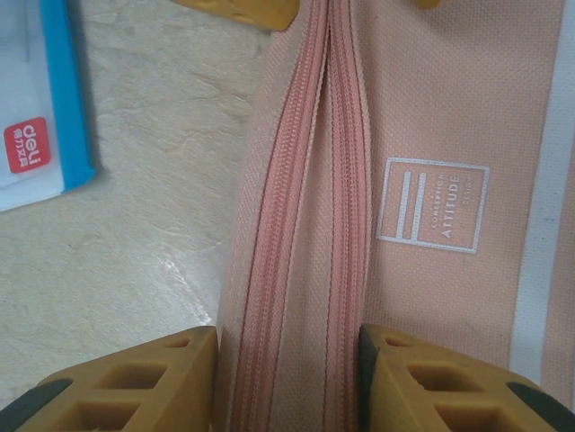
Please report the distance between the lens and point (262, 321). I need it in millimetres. Approximately 82 millimetres.
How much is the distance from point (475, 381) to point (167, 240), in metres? Approximately 0.094 metres.
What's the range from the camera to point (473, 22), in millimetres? Approximately 98 millimetres.
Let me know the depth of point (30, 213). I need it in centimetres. Approximately 12.9 centimetres.
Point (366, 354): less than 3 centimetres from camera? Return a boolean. False
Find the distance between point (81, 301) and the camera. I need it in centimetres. Approximately 12.1 centimetres.
